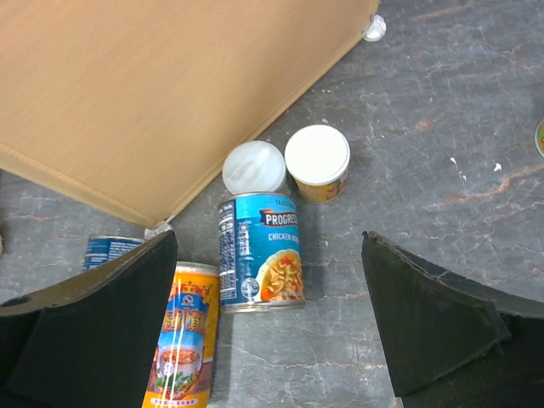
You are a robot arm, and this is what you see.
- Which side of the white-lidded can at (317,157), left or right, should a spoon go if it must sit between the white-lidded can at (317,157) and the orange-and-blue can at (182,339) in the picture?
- Left
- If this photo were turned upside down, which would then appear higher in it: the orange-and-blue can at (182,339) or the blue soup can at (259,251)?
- The orange-and-blue can
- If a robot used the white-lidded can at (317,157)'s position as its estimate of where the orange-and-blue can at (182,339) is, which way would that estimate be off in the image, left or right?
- Right
